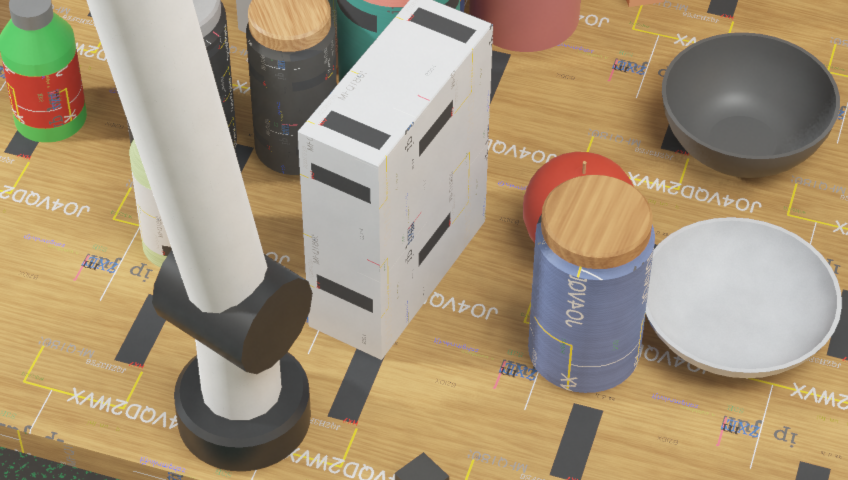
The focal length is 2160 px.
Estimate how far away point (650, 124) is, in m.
1.623
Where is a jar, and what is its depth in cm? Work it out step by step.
Location: (590, 283)
Opposite edges: (533, 278), (648, 289)
Span in the image = √((648 - 533)² + (289 - 278)²) = 116 px
Physical span ≈ 7.5 cm
Depth = focal length · physical span / span in the image = 2160 · 7.5 / 116 = 139.7 cm
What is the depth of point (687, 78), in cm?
161.2
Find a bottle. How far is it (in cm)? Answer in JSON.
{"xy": [42, 72], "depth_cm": 155.4}
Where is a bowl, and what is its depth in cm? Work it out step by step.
Location: (749, 103)
Opposite edges: (663, 105), (839, 105)
Span in the image = 839 - 663 = 176 px
Physical span ≈ 12.8 cm
Depth = focal length · physical span / span in the image = 2160 · 12.8 / 176 = 157.1 cm
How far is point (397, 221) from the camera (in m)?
1.397
